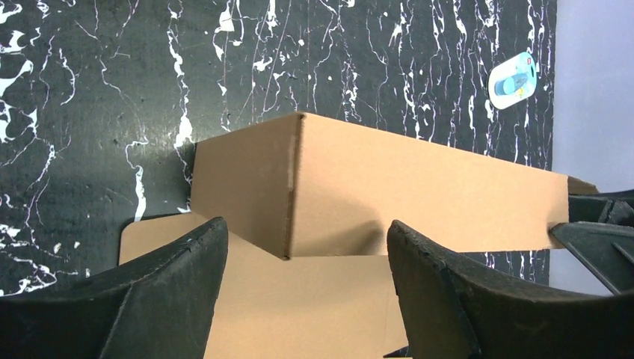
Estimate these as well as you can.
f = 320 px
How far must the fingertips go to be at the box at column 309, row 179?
24 mm

